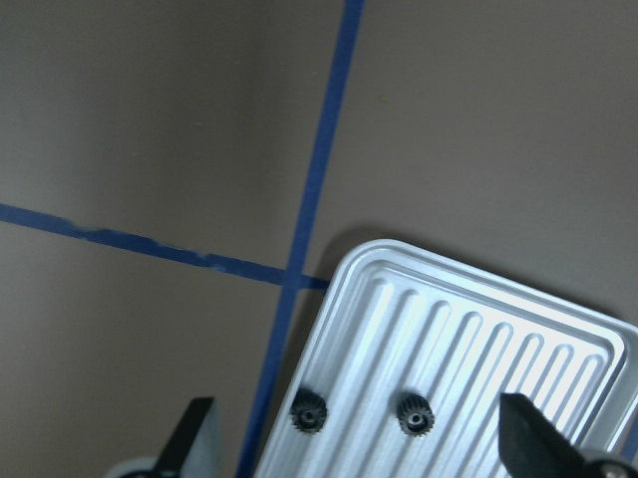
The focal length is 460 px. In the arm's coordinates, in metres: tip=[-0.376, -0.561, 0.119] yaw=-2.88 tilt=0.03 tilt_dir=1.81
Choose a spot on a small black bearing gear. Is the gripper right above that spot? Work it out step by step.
Small black bearing gear: at (309, 412)
Going straight down, the gripper lands at: (341, 309)
Gap right in the image ≈ -0.020 m
Gap up in the image ≈ -0.065 m
Image right, in the arm's axes = (cos(yaw), sin(yaw)) = (cos(-2.88), sin(-2.88)) = (-0.966, -0.259)
Image up, in the arm's axes = (-sin(yaw), cos(yaw)) = (0.259, -0.966)
Move = gap right × image right + gap up × image up = -0.020 × (-0.966, -0.259) + (-0.065) × (0.259, -0.966) = (0.002, 0.068) m
Target = tip + move = (-0.376, -0.561) + (0.002, 0.068) = (-0.374, -0.493) m
Length of the move = √(0.002² + 0.068²) = 0.068 m
Lined up (within 0.02 m)? 0.068 ≥ 0.02, so no
